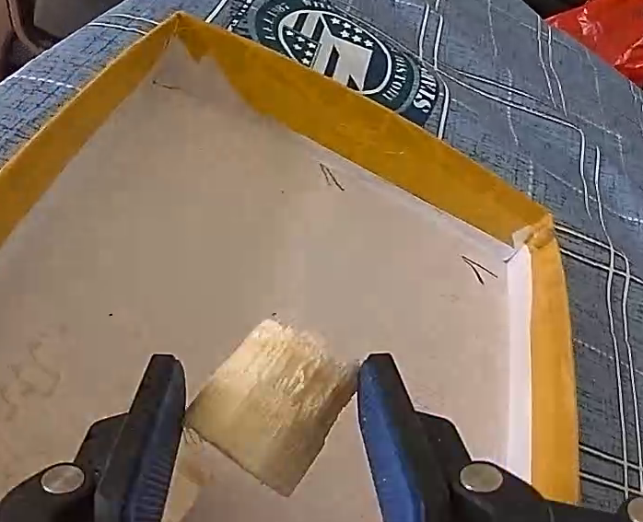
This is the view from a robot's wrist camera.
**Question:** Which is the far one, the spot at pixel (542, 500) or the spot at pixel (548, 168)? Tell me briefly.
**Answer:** My answer is the spot at pixel (548, 168).

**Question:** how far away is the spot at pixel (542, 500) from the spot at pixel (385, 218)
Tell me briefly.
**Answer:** The distance is about 22.2 cm.

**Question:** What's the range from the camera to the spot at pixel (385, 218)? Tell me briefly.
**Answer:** 29.0 cm.

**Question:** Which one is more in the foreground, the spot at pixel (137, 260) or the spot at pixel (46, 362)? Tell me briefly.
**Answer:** Closer: the spot at pixel (46, 362)

